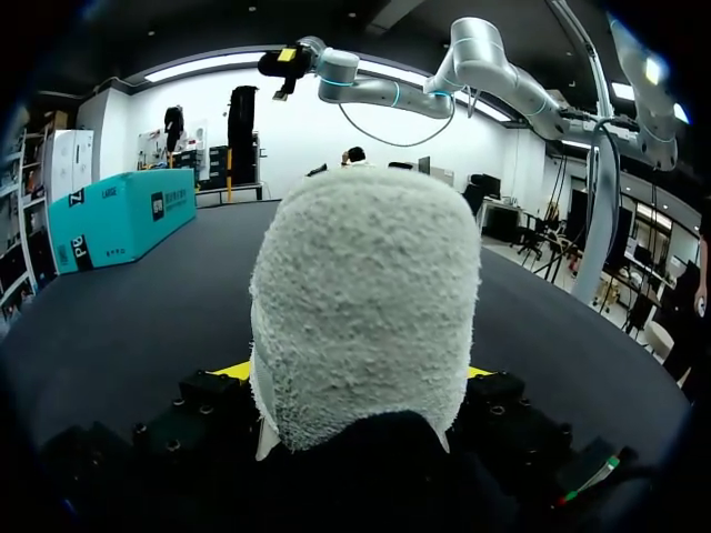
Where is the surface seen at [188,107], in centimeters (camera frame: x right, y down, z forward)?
(-225.8, -226.5, 198.8)

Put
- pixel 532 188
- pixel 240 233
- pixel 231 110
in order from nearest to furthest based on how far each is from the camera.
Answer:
pixel 240 233, pixel 231 110, pixel 532 188

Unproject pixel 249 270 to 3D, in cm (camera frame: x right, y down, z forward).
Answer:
(-13.4, -0.3, 28.3)

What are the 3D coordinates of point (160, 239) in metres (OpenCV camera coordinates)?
(-0.410, -0.071, 0.372)

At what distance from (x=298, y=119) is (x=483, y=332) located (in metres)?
3.289

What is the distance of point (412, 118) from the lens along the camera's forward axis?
9.893 feet

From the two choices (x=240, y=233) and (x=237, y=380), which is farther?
(x=240, y=233)

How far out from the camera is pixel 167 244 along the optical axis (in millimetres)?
360

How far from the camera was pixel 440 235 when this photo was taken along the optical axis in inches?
1.93

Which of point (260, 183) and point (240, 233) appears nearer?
point (240, 233)

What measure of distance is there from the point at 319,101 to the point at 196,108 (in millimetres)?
1751

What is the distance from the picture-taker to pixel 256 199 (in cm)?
287.2

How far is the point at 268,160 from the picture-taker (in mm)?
2680

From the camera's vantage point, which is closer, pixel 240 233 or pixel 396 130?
pixel 240 233

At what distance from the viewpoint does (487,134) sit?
3.506 m

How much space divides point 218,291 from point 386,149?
3478mm

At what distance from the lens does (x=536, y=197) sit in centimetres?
361.9

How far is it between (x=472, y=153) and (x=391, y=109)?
180.5 centimetres

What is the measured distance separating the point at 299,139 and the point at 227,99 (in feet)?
4.090

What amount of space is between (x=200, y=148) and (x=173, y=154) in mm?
505

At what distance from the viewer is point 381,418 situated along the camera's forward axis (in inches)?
2.06

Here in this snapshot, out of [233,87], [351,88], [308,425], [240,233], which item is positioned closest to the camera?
[308,425]

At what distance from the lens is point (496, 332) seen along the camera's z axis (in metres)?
0.193
